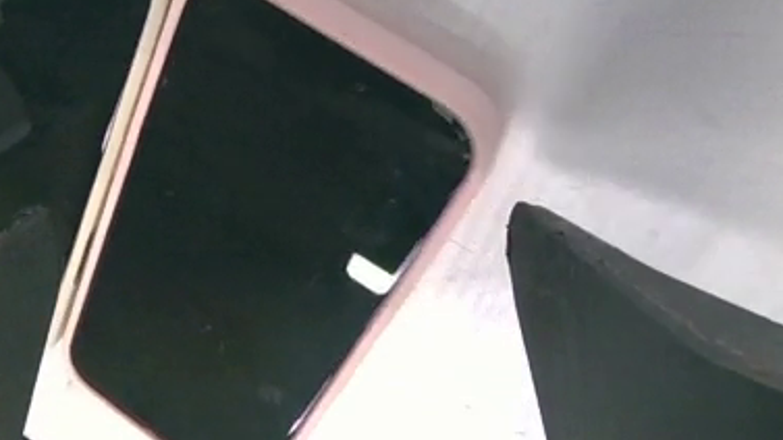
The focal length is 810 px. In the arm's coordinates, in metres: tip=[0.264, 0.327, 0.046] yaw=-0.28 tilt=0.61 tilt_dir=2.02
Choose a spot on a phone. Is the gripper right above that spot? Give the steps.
Phone: pixel (304, 152)
Spot straight below the gripper: (341, 158)
Gap right in the image ≈ -0.009 m
Gap up in the image ≈ -0.001 m
Image right, in the arm's axes = (cos(yaw), sin(yaw)) = (cos(-0.28), sin(-0.28)) = (0.961, -0.276)
Image up, in the arm's axes = (-sin(yaw), cos(yaw)) = (0.276, 0.961)
Move = gap right · image right + gap up · image up = -0.009 · (0.961, -0.276) + (-0.001) · (0.276, 0.961) = (-0.009, 0.002) m
Target = tip + move = (0.264, 0.327) + (-0.009, 0.002) = (0.255, 0.329) m
Distance to move = √((-0.009)² + 0.002²) = 0.009 m
Lined up (within 0.02 m)? 0.009 < 0.02, so yes
